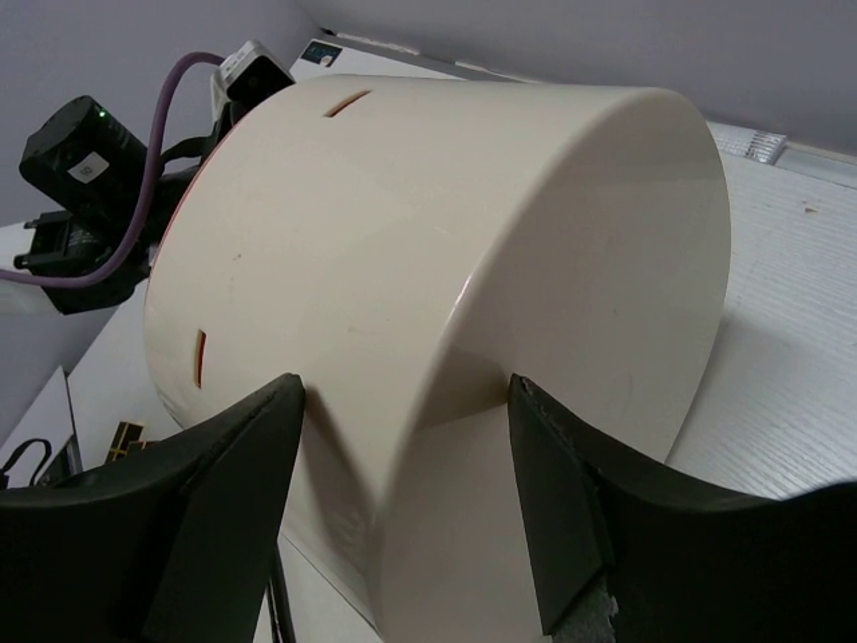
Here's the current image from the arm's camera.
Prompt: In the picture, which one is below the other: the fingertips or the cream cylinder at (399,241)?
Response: The fingertips appear below the cream cylinder at (399,241) in the picture.

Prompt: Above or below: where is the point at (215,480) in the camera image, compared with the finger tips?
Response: The point at (215,480) appears below the finger tips in the camera image.

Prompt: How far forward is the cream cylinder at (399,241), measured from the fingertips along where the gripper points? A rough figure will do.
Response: The cream cylinder at (399,241): 3 centimeters.

